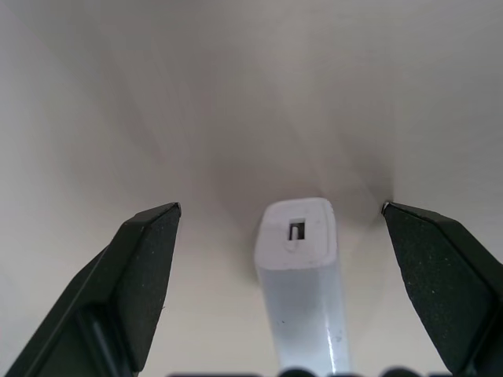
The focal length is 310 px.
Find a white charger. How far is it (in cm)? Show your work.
Position in the image: (297, 263)
Endpoints: (263, 292), (340, 284)
Span in pixels = sqrt((340 - 263)^2 + (292 - 284)^2) = 77 px
True span: about 2.2 cm
Distance from the camera = focal length * true span / span in pixels = 310 * 2.2 / 77 = 8.9 cm
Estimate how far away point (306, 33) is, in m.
0.09
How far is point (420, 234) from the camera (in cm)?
8.1
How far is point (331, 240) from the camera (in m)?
0.09
